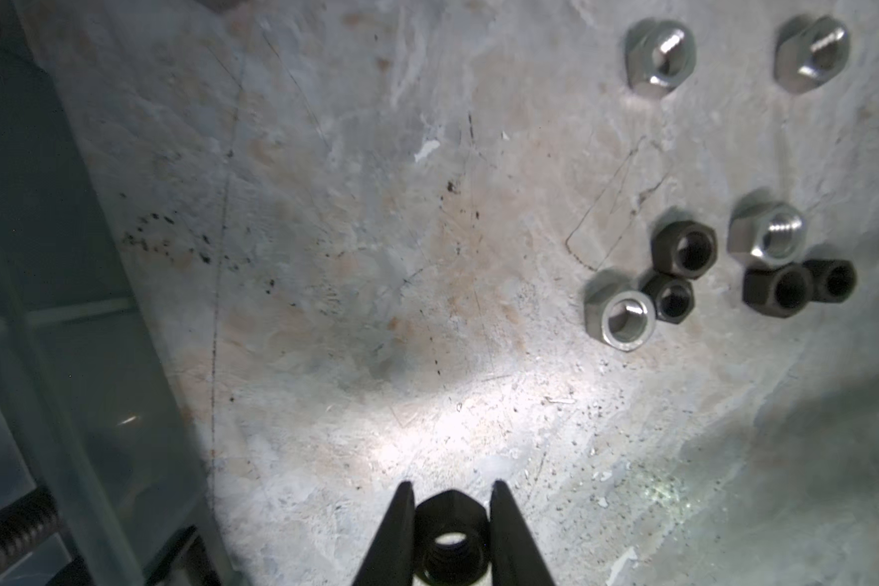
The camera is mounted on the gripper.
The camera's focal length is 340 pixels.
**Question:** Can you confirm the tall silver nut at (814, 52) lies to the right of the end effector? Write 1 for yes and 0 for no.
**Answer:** 1

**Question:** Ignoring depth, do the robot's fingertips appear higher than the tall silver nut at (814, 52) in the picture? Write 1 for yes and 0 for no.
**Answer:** 0.

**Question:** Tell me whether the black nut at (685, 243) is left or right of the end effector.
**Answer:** Right, no doubt.

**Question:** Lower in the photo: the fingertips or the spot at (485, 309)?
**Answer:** In the photo, the fingertips appear lower than the spot at (485, 309).

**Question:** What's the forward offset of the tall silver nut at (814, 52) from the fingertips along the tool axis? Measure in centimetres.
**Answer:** 9.7 cm along the approach axis.

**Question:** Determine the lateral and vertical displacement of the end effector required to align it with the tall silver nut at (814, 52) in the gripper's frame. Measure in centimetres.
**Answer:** You'd move 14.7 cm to the right and 11.1 cm up.

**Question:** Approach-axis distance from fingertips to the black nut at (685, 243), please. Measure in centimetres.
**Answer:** 7.8 cm or so.

